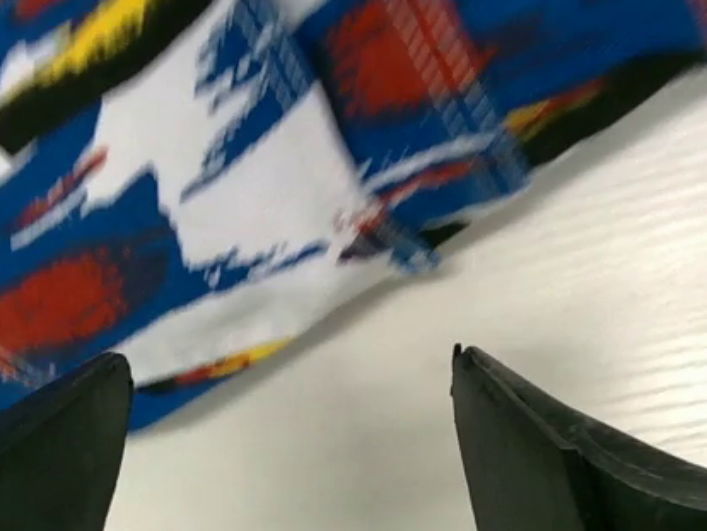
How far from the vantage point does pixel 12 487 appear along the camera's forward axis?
0.292 feet

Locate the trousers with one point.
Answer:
(70,168)

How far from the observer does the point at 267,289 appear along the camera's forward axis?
0.634 ft

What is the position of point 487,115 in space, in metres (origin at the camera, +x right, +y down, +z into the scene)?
(0.036, -0.041, 0.185)

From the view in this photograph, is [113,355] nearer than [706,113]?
Yes

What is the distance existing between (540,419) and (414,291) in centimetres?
11.6

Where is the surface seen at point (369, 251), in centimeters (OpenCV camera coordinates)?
(0.5, -0.4, 19.9)

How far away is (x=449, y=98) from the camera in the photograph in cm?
18.7

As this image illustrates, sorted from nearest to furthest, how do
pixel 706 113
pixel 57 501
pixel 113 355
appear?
pixel 57 501 < pixel 113 355 < pixel 706 113

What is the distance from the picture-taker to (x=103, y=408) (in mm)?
127

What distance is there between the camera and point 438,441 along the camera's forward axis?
0.730 feet

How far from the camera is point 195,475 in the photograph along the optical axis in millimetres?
256

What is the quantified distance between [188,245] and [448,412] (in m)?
0.10

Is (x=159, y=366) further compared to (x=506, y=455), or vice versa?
(x=159, y=366)

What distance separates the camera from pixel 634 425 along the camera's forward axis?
202 mm

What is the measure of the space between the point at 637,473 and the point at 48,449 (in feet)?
0.27

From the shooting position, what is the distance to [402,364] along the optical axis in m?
0.22

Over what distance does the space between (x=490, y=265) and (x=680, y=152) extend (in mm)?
59
